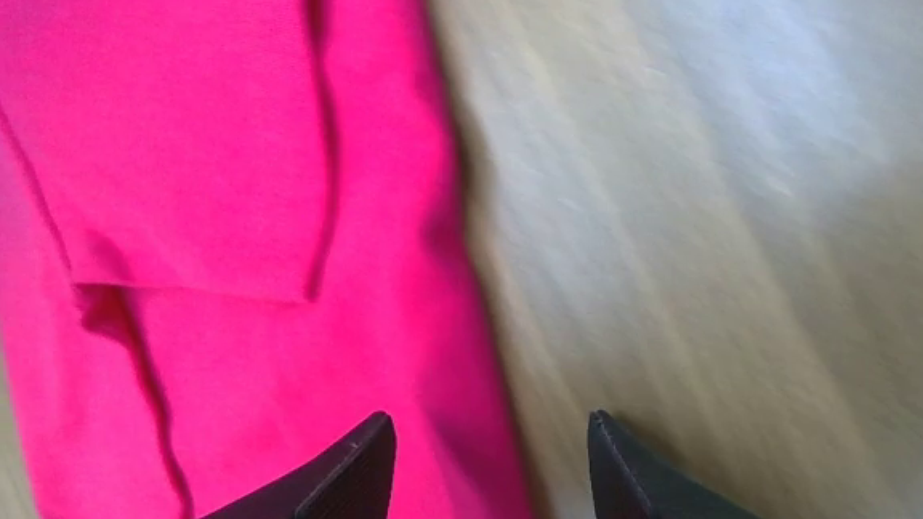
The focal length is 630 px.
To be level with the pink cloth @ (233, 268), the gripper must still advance 6.6 centimetres.
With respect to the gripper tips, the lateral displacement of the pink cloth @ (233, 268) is 8.3 centimetres left.
